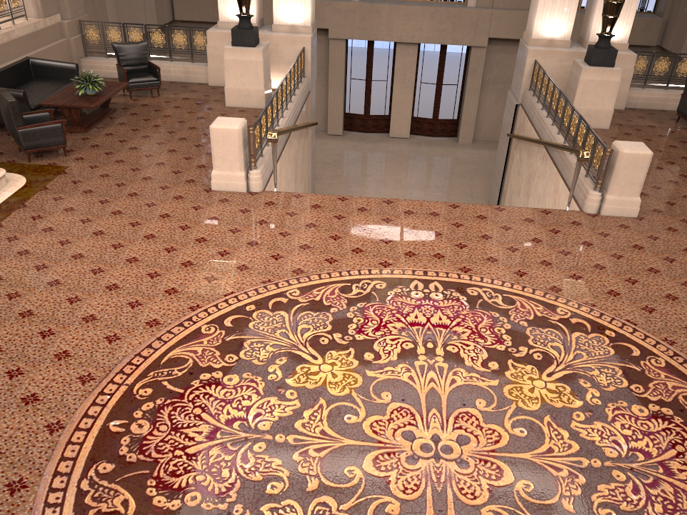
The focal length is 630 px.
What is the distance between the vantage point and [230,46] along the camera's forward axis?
36.5 ft

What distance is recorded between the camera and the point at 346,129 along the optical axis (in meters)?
20.3

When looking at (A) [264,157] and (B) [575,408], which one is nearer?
(B) [575,408]

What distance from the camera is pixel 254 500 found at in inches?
150

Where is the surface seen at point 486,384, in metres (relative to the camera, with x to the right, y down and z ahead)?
(1.14, 1.01, 4.92)

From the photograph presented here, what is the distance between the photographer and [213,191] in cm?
809

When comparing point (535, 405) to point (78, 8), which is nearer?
point (535, 405)

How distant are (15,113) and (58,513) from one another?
6.31 metres

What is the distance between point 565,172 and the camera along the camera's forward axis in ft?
29.3

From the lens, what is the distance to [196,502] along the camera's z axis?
12.4ft

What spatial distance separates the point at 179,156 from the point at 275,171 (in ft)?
6.20

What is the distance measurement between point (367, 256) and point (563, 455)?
10.2 feet

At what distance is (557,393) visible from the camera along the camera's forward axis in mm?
4841

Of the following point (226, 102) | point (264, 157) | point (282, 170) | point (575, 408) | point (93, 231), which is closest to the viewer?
point (575, 408)

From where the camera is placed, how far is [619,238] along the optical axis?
7.34 meters

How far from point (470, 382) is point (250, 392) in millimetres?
1736

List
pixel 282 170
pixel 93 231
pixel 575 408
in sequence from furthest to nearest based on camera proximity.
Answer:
1. pixel 282 170
2. pixel 93 231
3. pixel 575 408

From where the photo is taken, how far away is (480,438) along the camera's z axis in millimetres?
4378

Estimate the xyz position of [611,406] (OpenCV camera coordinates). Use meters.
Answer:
(2.07, 1.14, 4.74)

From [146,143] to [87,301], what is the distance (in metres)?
4.39

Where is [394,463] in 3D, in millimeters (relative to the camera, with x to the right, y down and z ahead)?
(347, 1391, 4138)

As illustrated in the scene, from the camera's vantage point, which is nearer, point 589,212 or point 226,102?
point 589,212

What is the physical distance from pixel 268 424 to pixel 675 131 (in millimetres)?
9736
